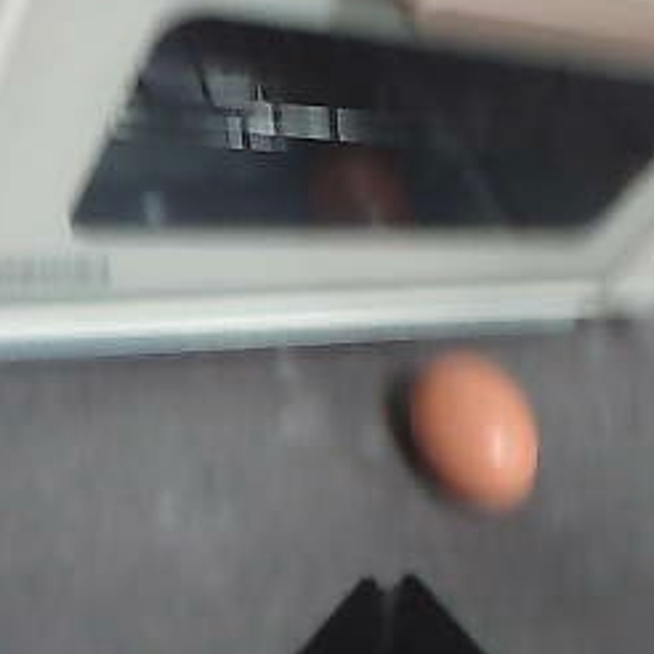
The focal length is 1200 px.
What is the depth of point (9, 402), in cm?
38.9
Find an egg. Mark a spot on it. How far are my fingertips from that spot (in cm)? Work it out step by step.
Where the fingertips would meet: at (402, 610), depth ≈ 12.3 cm
Egg: at (469, 413), depth ≈ 44.6 cm
Ahead = object depth - fingertip depth = 44.6 - 12.3 = 32.3 cm
Right of the fingertips ≈ 2.7 cm
Down from the fingertips ≈ 0.5 cm
Distance = sqrt(ahead^2 + right^2 + down^2) = sqrt(32.3^2 + 2.7^2 + 0.5^2) = 32.4 cm
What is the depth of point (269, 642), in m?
0.38
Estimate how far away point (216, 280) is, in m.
0.40
